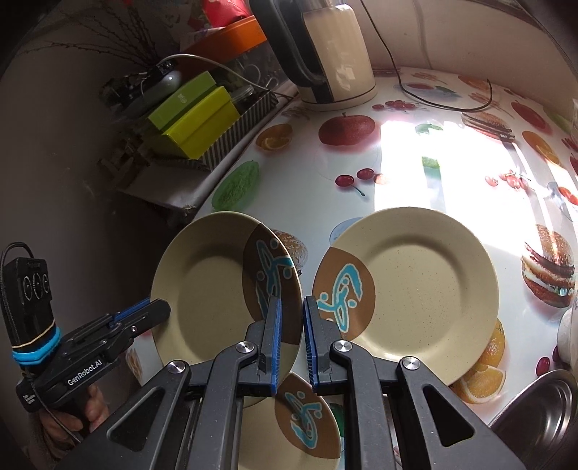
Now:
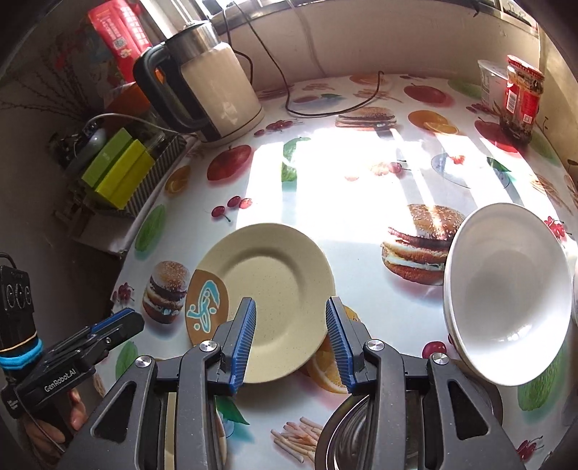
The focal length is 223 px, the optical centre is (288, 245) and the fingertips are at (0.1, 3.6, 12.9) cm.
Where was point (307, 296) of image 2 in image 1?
[470, 300]
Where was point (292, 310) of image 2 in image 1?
[454, 313]
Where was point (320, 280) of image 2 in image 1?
[484, 285]
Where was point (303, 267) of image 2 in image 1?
[467, 267]
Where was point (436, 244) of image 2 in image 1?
[554, 268]
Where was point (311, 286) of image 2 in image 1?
[475, 290]
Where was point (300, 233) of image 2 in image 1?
[464, 227]
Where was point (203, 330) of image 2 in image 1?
[339, 329]
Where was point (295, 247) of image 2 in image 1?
[459, 243]
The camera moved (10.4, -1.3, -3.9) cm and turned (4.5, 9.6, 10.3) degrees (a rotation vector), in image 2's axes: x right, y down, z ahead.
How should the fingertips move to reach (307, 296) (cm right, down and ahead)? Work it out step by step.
Same point in image 1: (470, 300)
Lens distortion: too large to triangulate
Estimated depth ≈ 17.8 cm
Right of the camera = (x - centre x) · depth / focal length = (307 - 288) · 17.8 / 223 = 1.5 cm
Down from the camera = (y - centre y) · depth / focal length = (296 - 245) · 17.8 / 223 = 4.1 cm
From the fingertips = (right, down, depth) - fingertips = (1.5, 4.1, 17.8) - (0.1, 3.6, 12.9) = (1.4, 0.5, 4.9) cm
Between the fingers? no
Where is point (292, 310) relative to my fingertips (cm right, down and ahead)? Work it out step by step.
Same point in image 1: (454, 313)
Lens distortion: too large to triangulate
Estimated depth ≈ 18.1 cm
Right of the camera = (x - centre x) · depth / focal length = (292 - 288) · 18.1 / 223 = 0.3 cm
Down from the camera = (y - centre y) · depth / focal length = (310 - 245) · 18.1 / 223 = 5.3 cm
From the fingertips = (right, down, depth) - fingertips = (0.3, 5.3, 18.1) - (0.1, 3.6, 12.9) = (0.2, 1.7, 5.2) cm
Between the fingers? no
